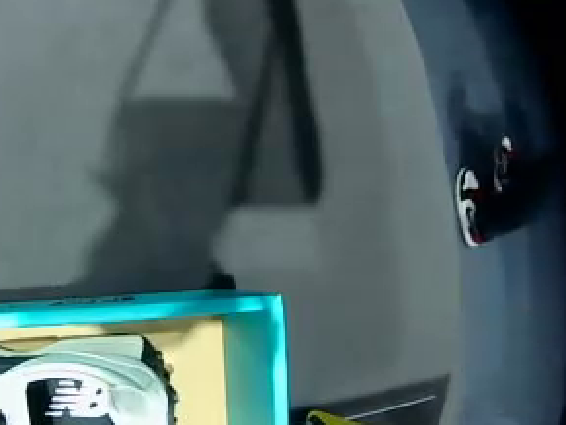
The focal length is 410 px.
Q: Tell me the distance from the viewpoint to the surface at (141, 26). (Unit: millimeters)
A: 366 mm
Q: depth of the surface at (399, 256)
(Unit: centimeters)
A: 42.2 cm
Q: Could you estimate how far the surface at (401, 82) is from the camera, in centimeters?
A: 46.1 cm
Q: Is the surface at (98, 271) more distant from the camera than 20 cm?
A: yep
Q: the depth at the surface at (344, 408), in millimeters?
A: 378 mm
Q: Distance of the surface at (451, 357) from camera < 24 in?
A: yep
